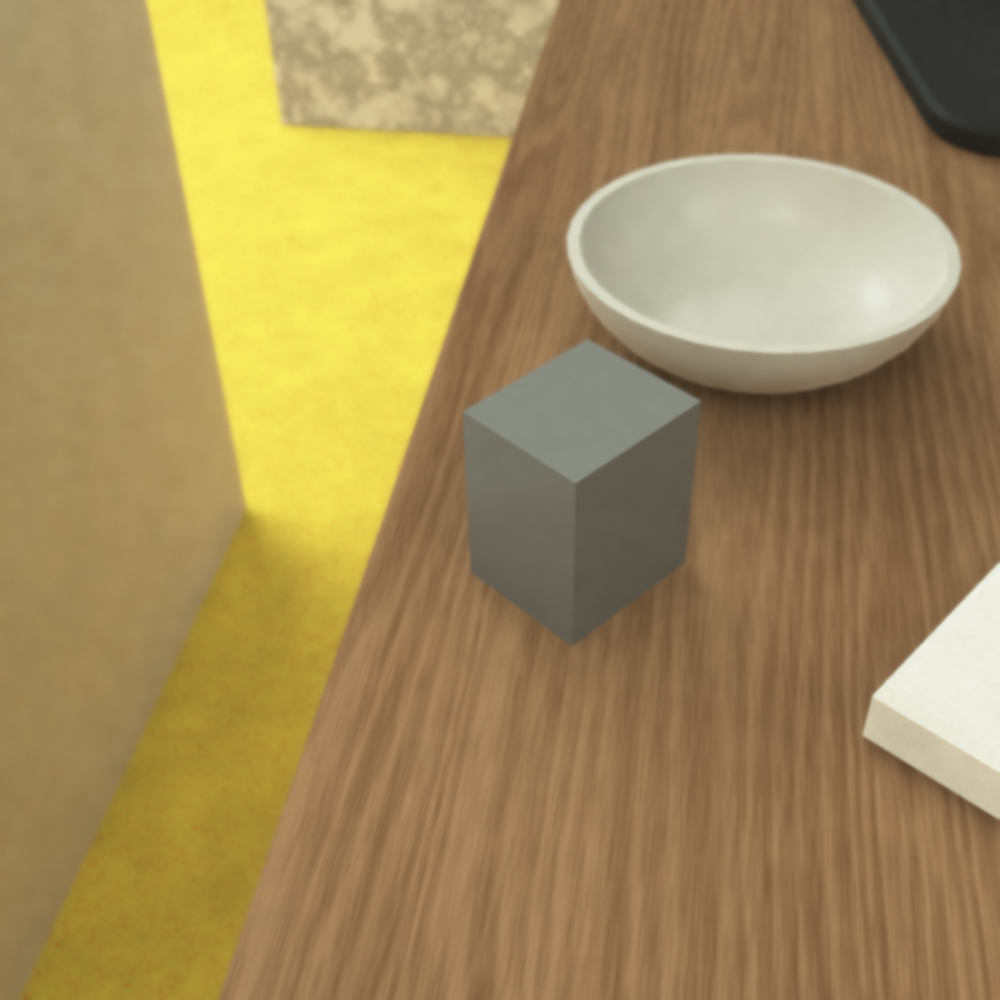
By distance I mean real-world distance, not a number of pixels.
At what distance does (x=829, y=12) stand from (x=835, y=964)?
41.1 cm

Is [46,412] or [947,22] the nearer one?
[947,22]

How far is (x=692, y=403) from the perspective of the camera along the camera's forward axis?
255mm

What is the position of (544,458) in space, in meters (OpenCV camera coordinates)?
(0.008, -0.008, 0.243)

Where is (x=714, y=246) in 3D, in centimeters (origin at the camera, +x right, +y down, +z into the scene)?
(6.0, -7.1, 36.7)

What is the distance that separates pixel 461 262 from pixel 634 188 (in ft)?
4.130

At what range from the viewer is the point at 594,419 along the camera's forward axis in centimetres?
25.1

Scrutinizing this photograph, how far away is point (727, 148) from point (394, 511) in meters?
0.202

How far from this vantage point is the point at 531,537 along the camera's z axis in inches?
10.14

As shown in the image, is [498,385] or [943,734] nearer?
[943,734]

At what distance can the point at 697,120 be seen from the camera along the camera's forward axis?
446 millimetres

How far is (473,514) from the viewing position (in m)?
0.270

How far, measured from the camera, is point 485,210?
169.2 cm

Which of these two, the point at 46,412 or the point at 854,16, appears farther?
the point at 46,412

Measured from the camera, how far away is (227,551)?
1.217 m

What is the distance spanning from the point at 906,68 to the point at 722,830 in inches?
12.62

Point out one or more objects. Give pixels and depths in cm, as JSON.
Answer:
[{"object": "bowl", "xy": [761, 269], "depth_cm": 36.4}]

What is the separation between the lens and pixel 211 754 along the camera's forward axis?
40.93 inches
